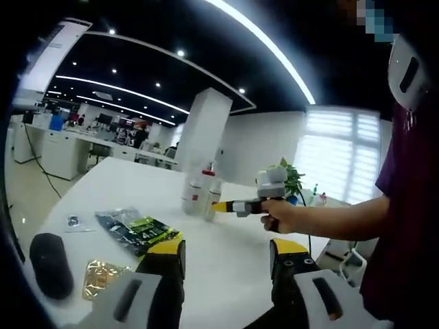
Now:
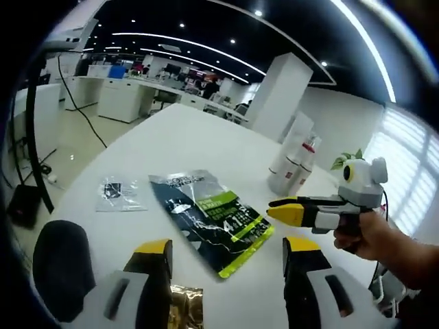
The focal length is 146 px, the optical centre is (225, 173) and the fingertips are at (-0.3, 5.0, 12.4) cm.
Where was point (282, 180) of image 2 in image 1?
[192, 203]
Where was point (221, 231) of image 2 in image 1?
[142, 238]
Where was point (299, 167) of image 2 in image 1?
[203, 189]
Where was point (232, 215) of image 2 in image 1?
[149, 229]
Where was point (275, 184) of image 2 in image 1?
[187, 207]
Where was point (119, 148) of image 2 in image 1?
[72, 195]
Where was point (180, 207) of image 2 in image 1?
[114, 227]
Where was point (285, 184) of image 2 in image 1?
[194, 206]
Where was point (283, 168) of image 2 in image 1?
[189, 194]
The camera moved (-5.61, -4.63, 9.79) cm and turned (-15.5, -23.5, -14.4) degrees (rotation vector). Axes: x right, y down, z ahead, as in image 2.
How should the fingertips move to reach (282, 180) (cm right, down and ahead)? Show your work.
Same point in image 1: (192, 203)
Lens distortion: too large to triangulate
Depth ≈ 29.6 cm
Right of the camera ≈ 12.3 cm
Down from the camera ≈ 1.4 cm
Offset = (right, down, depth) - fingertips = (12.3, 1.4, 29.6) - (-0.3, 5.0, 12.4) = (12.6, -3.6, 17.2) cm
Is that point where the fingertips would close? no
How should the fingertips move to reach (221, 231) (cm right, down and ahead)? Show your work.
Same point in image 1: (142, 238)
Lens distortion: too large to triangulate
Depth ≈ 15.5 cm
Right of the camera ≈ -0.4 cm
Down from the camera ≈ 6.5 cm
Offset = (right, down, depth) - fingertips = (-0.4, 6.5, 15.5) - (-0.3, 5.0, 12.4) = (-0.1, 1.5, 3.1) cm
Is that point where the fingertips would close? no
